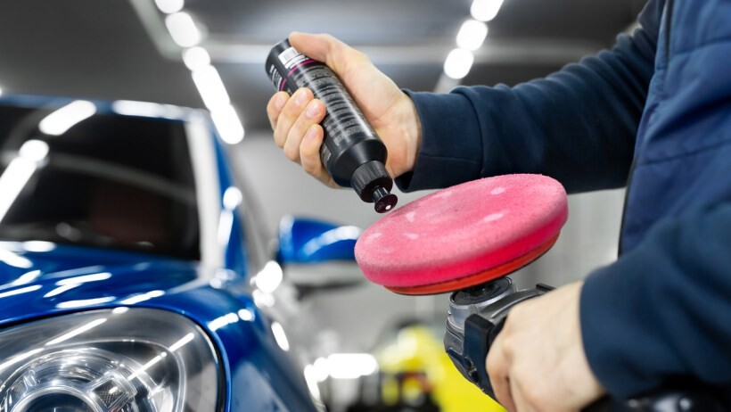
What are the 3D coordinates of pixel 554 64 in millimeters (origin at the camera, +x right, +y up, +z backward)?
(1968, 1475, -6598)

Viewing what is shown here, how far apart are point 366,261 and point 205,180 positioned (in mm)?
979

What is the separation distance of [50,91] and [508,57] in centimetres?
554

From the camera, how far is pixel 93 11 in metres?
5.82

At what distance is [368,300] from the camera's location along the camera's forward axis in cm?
816

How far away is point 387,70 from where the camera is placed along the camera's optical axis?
6.43 meters

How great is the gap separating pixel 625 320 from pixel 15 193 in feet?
4.68

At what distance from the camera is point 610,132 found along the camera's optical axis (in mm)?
1091

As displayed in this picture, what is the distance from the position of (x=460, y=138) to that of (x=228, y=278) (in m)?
0.52

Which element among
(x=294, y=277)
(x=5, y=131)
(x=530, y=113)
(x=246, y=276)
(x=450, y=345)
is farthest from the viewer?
(x=294, y=277)

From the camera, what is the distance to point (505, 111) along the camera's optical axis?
1043 mm

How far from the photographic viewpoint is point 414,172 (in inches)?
40.9

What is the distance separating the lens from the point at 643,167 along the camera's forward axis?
0.68 meters

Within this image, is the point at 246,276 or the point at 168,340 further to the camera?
the point at 246,276

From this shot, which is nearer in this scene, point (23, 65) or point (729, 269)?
point (729, 269)

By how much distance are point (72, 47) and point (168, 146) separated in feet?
18.6

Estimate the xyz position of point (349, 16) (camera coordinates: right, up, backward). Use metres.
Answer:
(-0.15, 1.67, -5.57)

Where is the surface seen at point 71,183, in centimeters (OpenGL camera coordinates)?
(-74, 6, -160)

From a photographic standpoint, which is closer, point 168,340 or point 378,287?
point 168,340

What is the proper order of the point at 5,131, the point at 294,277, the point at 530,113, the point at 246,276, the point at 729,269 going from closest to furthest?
the point at 729,269 < the point at 530,113 < the point at 246,276 < the point at 5,131 < the point at 294,277

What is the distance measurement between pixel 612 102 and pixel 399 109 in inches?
14.5

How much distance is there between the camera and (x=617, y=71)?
1117mm

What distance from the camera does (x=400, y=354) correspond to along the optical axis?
4.32 meters
